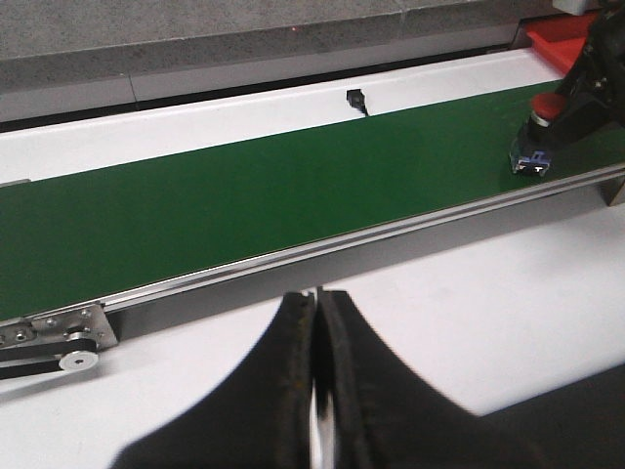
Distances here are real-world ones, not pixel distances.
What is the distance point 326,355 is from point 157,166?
15.91 inches

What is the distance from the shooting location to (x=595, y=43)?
37.6cm

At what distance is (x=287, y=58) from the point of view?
0.659 m

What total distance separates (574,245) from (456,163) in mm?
156

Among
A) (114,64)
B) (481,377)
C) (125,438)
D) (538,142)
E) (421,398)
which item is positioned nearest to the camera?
(421,398)

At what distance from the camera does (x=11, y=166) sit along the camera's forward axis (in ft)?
1.841

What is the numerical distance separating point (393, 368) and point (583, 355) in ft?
1.372

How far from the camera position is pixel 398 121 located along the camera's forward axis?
0.525m

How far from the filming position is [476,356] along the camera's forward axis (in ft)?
1.377

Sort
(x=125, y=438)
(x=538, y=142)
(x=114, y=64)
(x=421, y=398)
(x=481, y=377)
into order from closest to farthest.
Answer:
(x=421, y=398) → (x=125, y=438) → (x=481, y=377) → (x=538, y=142) → (x=114, y=64)

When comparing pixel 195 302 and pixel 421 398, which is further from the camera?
pixel 195 302

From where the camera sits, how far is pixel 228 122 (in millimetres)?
628

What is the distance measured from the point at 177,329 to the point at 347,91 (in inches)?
15.72

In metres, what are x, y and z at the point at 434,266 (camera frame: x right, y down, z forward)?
(0.122, 0.054, 0.483)

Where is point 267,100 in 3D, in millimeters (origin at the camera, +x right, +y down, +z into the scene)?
(-64, -156, 663)

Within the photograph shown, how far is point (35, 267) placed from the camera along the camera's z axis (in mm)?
388

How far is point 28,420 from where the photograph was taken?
374 mm

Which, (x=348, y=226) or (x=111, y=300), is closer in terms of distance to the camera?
(x=111, y=300)

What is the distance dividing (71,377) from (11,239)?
126mm

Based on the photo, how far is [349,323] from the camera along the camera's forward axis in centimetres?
10.2

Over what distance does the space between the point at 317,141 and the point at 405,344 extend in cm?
21.9

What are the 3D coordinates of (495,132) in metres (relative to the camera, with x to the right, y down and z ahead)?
(0.195, -0.086, 0.516)

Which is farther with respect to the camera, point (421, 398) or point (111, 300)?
point (111, 300)
